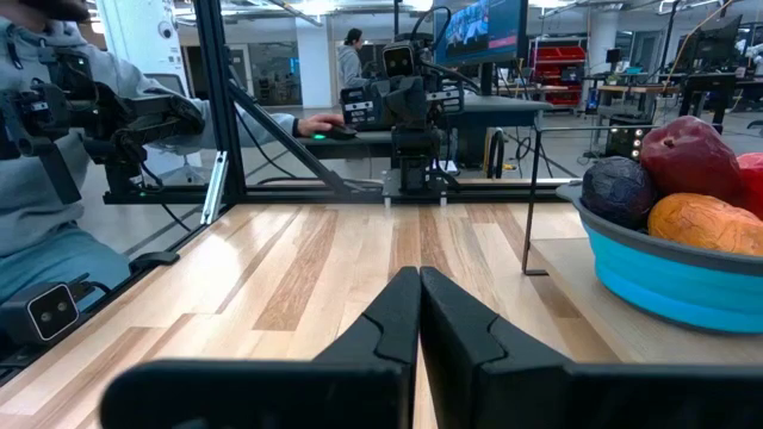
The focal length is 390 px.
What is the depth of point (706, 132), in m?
0.304
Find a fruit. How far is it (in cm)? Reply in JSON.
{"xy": [693, 219], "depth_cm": 27.7}
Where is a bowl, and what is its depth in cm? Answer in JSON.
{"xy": [695, 285], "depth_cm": 27.5}
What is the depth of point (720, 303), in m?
0.275
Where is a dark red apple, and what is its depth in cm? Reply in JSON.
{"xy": [689, 162], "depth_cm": 30.2}
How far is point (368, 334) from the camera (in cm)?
6.7
